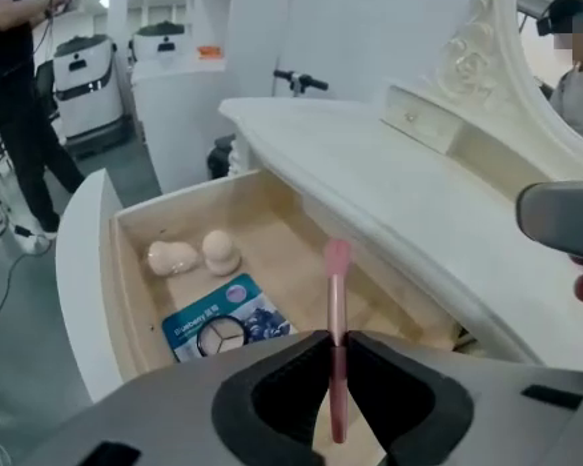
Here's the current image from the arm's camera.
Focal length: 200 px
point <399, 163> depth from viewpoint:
238 mm
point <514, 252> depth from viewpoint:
141 mm
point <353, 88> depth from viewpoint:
541 mm
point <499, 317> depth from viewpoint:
90 mm
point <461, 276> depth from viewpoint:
113 mm
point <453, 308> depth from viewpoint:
113 mm
